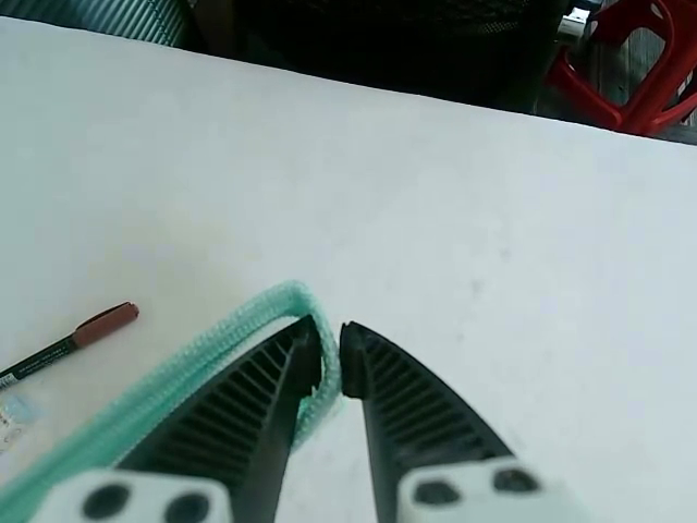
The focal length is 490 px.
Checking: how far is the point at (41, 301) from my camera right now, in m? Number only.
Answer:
0.330
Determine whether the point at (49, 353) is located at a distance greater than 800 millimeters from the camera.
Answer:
No
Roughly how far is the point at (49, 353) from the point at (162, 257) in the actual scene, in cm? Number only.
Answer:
9.1
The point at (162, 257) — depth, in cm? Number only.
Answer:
33.8
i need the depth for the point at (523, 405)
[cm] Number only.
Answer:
30.4
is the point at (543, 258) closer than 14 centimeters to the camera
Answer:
No
